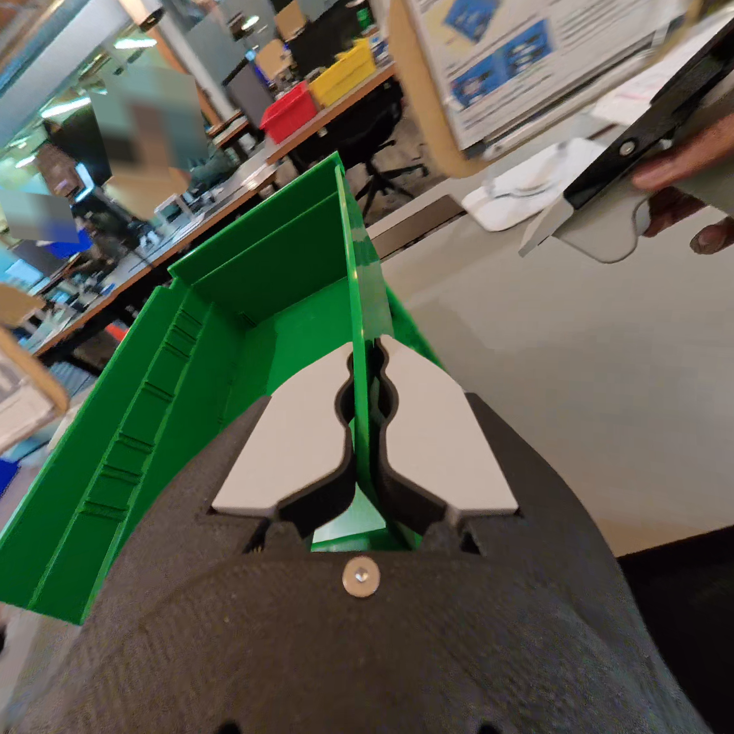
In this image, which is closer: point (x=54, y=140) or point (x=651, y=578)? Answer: point (x=651, y=578)
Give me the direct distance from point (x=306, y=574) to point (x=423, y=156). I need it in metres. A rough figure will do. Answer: 3.08 m
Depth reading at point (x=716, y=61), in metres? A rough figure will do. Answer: 0.14 m
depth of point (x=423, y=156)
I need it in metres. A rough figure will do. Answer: 2.54 m
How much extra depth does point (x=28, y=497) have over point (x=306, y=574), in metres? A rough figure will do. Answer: 0.13 m
